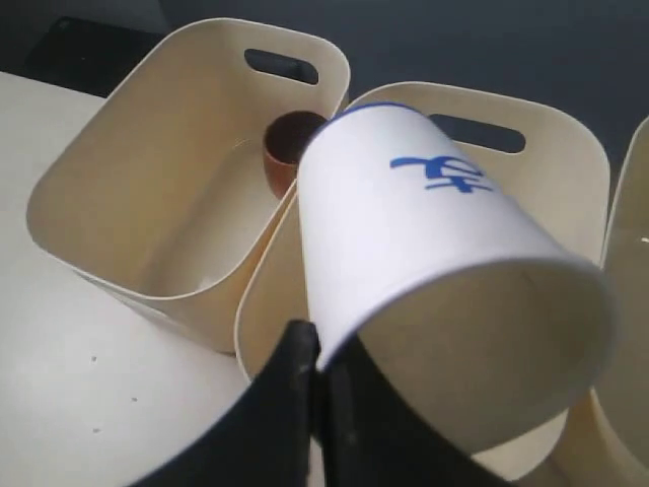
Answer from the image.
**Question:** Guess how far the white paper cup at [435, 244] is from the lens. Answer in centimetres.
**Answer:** 9.7 centimetres

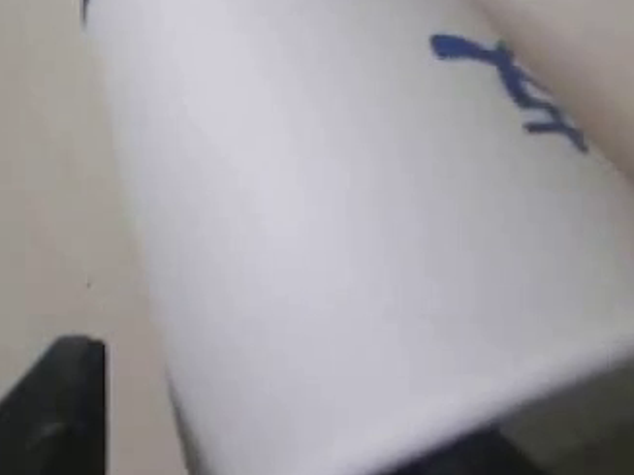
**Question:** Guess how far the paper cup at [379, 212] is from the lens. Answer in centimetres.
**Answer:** 9.6 centimetres

